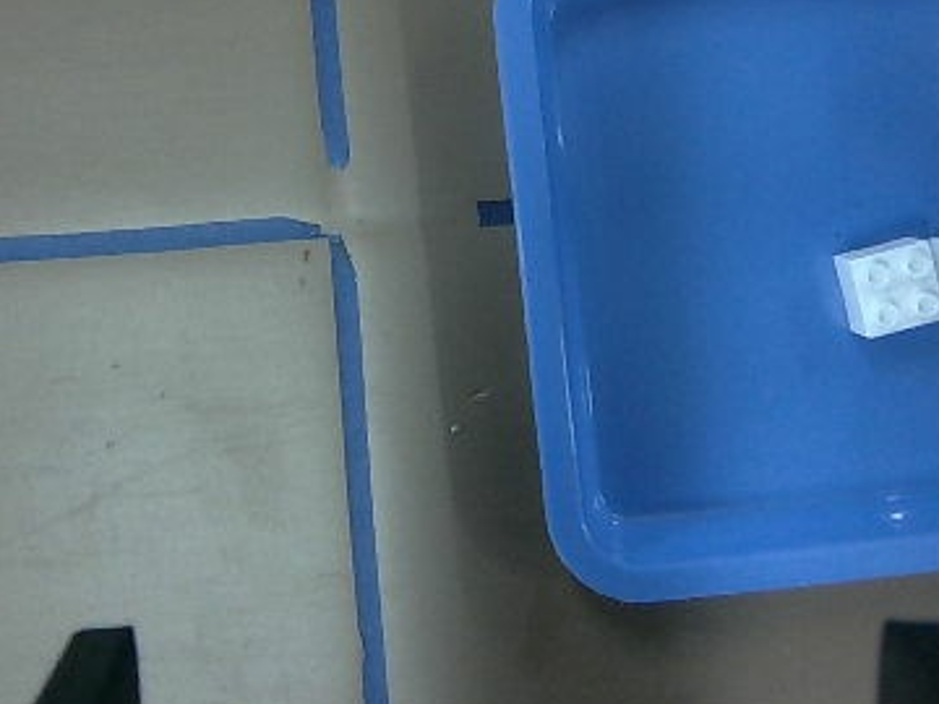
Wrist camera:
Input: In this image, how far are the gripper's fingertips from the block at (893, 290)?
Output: approximately 36 cm
